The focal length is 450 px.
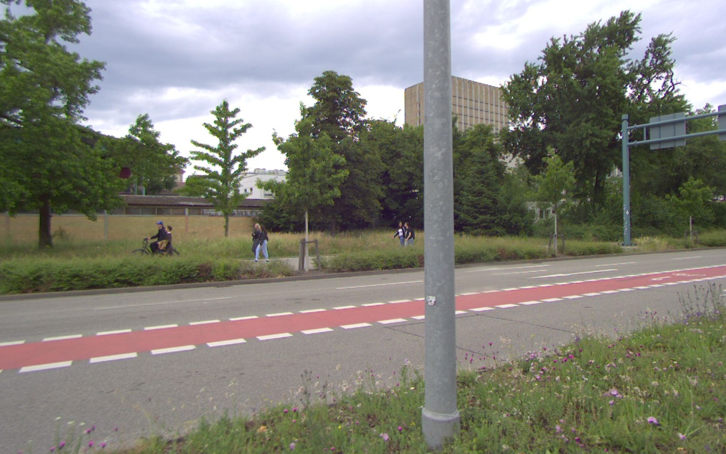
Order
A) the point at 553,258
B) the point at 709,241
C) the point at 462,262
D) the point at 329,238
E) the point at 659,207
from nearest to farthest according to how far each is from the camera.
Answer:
the point at 462,262, the point at 553,258, the point at 329,238, the point at 709,241, the point at 659,207

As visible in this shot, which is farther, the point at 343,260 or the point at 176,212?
the point at 176,212

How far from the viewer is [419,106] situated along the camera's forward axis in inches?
112

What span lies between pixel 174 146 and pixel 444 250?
900 inches

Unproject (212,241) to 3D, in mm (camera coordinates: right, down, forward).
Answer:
(-7267, 656, 22131)

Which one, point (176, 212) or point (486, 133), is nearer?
point (176, 212)

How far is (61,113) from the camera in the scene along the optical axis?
2180cm

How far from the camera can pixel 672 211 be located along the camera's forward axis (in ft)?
140

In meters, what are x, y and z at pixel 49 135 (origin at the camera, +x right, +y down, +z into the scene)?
(-12.78, -3.57, 18.53)

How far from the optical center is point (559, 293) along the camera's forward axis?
1017 cm

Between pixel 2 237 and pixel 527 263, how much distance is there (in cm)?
2841

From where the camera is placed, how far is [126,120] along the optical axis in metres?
22.2

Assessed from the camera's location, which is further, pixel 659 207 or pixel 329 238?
pixel 659 207

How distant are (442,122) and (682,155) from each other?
168 ft

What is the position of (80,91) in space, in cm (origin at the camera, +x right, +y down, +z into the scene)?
(-1271, -588, 2036)

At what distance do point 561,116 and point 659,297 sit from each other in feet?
112

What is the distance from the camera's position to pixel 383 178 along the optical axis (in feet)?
136

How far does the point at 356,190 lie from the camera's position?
29133 mm

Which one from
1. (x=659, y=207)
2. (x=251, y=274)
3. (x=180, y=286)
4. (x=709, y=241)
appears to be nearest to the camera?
(x=180, y=286)

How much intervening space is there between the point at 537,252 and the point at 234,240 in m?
15.0

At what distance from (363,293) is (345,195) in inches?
711

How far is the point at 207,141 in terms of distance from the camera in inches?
999

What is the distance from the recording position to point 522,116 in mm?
41812
